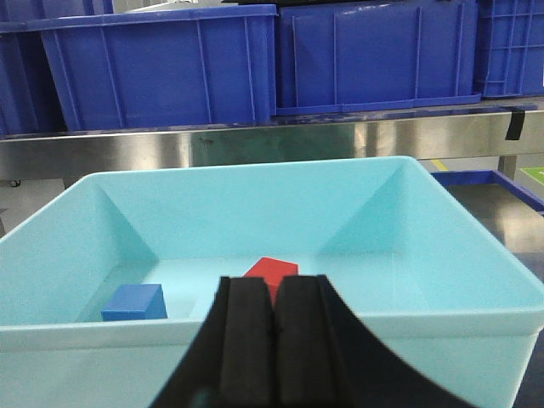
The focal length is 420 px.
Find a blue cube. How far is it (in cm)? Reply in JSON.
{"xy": [134, 302], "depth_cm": 32.2}
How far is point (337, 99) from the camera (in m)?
0.68
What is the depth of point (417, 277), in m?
0.37
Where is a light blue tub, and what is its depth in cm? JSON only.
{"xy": [427, 278], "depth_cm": 34.3}
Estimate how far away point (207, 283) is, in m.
0.40
